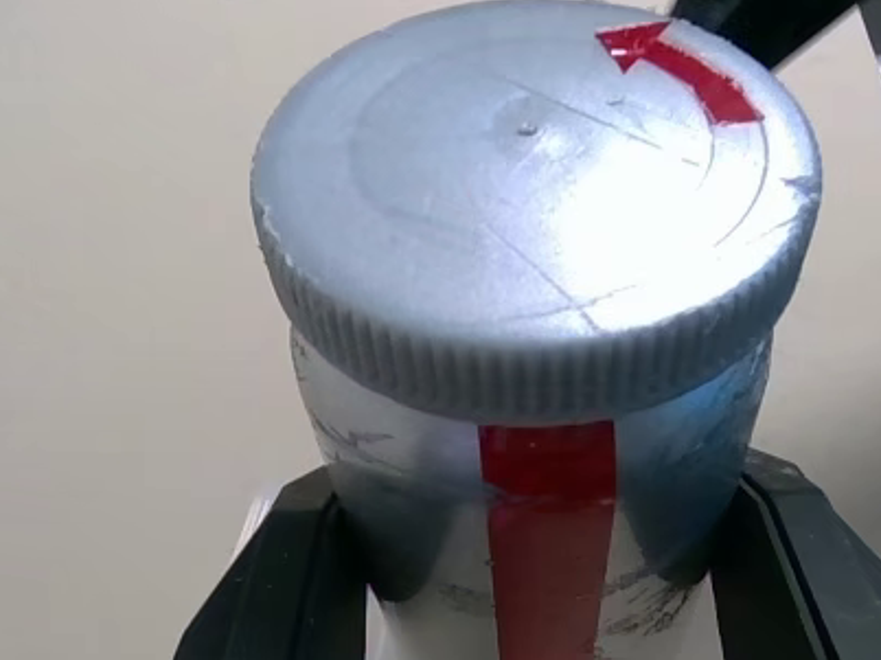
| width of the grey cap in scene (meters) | 0.046 |
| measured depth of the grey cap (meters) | 0.068 |
